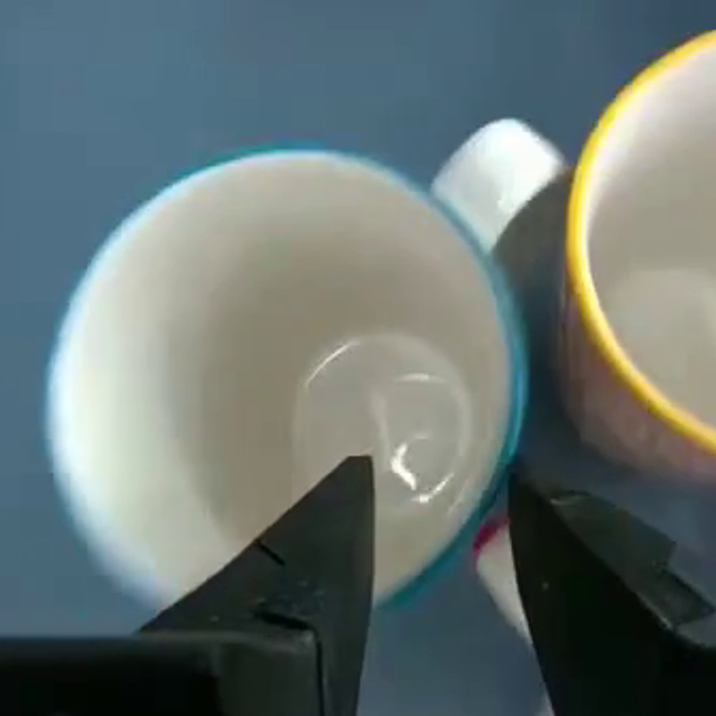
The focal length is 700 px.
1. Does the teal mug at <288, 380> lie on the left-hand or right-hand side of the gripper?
Left, no doubt.
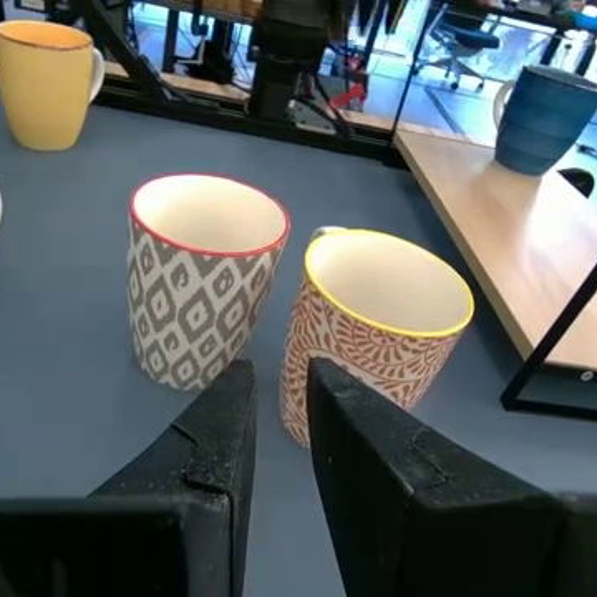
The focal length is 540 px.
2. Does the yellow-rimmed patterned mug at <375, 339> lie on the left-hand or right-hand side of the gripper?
Right, no doubt.
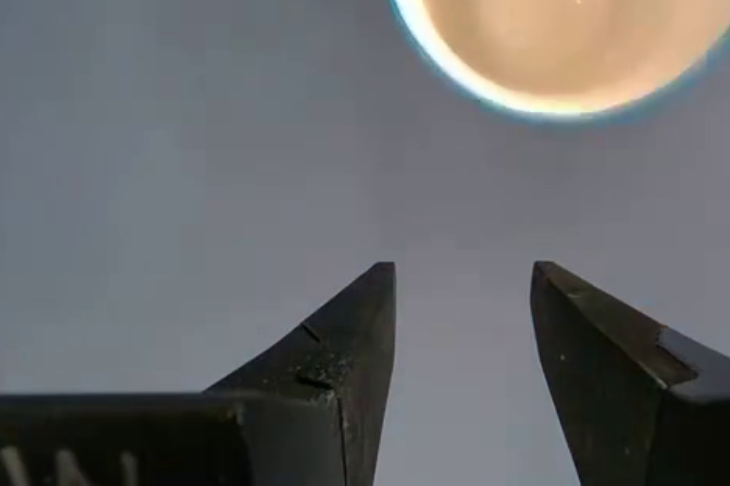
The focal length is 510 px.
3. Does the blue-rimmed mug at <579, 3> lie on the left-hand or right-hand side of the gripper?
Right, no doubt.
